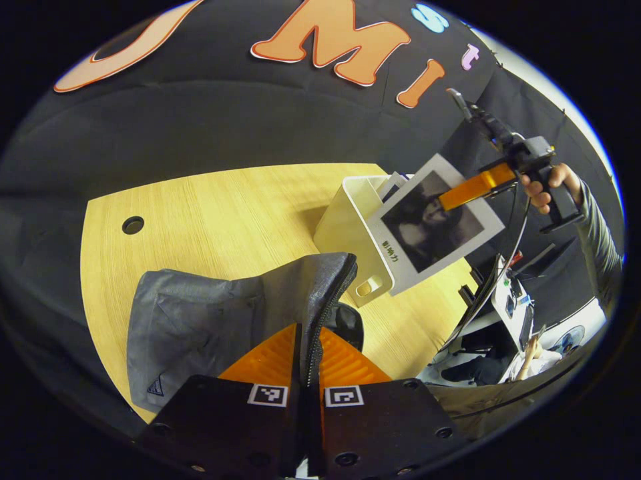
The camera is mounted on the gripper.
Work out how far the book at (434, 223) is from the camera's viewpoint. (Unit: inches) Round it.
Approx. 12in
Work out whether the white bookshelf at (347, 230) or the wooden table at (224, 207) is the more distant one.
The wooden table
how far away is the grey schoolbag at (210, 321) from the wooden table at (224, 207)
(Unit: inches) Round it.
Approx. 13in
